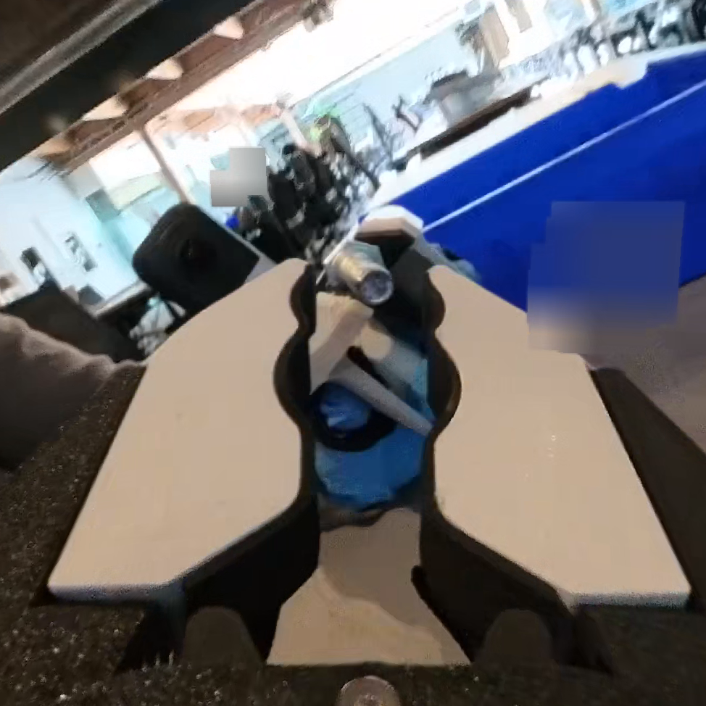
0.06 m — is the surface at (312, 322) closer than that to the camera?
no
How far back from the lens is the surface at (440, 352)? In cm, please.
roughly 9.7 cm
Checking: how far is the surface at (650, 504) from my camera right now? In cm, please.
roughly 7.1 cm
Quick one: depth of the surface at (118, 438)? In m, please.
roughly 0.082 m
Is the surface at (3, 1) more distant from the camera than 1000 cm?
no
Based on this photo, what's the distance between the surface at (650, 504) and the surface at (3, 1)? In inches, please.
roughly 242.7 in
